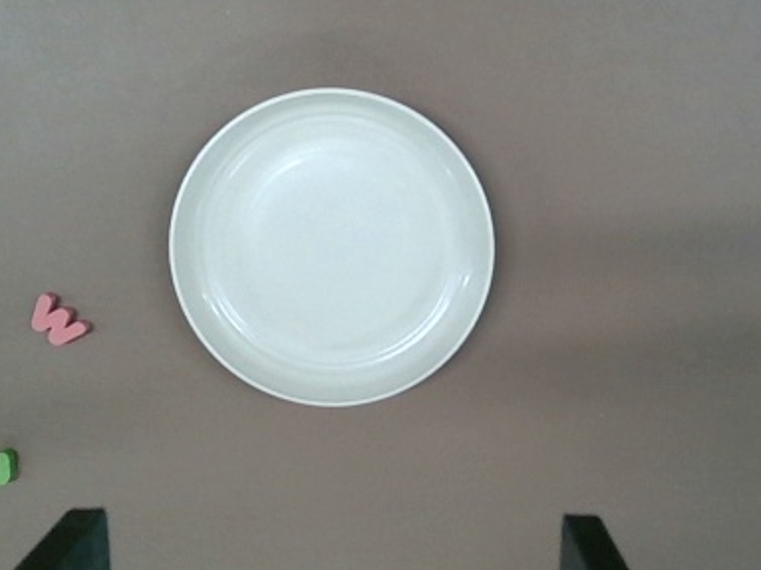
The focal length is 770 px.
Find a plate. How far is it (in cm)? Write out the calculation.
Pixel: (332, 227)
Opposite edges: (218, 133), (445, 361)
Size in pixels = sqrt((445 - 218)^2 + (361 - 133)^2) = 322 px
Actual size ≈ 19.9 cm
Depth = focal length * actual size / size in pixels = 770 * 19.9 / 322 = 47.6 cm
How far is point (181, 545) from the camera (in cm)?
53.4
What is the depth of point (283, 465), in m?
0.524
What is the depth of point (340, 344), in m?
0.502
